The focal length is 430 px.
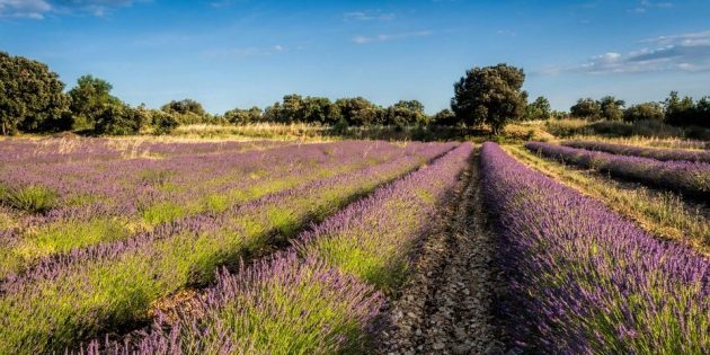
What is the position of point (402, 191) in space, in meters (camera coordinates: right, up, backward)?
(0.76, -0.22, -6.85)

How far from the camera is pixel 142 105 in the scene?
123ft

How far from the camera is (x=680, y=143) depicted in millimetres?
24609

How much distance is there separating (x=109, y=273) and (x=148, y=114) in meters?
36.3

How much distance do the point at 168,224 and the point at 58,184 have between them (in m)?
4.44

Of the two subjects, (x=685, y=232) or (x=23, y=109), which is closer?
(x=685, y=232)

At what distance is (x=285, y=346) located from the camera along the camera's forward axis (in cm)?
217

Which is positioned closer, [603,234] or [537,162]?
[603,234]

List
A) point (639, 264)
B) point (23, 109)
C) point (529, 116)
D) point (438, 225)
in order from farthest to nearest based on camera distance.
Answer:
point (529, 116) > point (23, 109) > point (438, 225) > point (639, 264)

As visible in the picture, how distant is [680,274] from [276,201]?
4862mm

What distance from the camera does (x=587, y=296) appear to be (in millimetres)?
2221

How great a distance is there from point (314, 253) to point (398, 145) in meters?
26.1

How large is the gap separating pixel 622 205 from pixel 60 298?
8.88 meters

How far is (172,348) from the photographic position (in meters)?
1.66

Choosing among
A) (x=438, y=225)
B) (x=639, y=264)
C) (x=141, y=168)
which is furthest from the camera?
(x=141, y=168)

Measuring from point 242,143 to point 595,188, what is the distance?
59.0 ft

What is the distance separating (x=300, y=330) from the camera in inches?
90.4

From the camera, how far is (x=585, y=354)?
184 cm

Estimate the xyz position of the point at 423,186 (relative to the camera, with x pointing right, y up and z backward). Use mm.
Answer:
(1289, -171, -8117)

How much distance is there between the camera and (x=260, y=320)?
7.38ft

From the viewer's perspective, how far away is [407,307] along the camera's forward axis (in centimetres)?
399

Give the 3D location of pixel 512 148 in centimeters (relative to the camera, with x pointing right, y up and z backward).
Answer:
(1205, 225, -3291)

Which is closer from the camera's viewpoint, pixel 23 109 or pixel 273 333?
pixel 273 333
